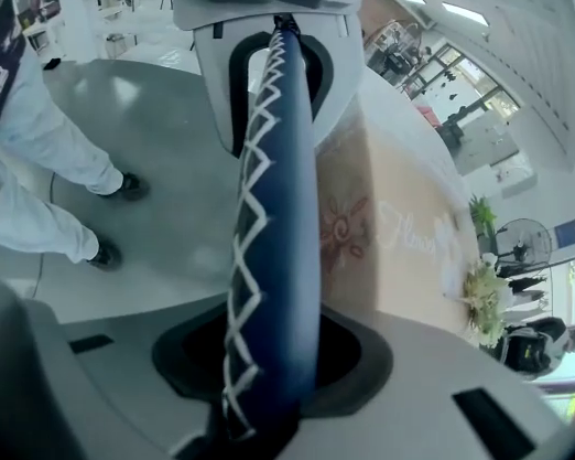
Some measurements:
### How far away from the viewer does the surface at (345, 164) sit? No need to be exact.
Approx. 10 in.

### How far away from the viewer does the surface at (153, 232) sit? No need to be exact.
Approx. 27 in.

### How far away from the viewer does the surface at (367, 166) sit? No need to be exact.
Approx. 8 in.

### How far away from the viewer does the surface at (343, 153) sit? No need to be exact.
Approx. 10 in.

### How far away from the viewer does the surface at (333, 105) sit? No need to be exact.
Approx. 4 in.

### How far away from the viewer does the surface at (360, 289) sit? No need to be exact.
Approx. 7 in.

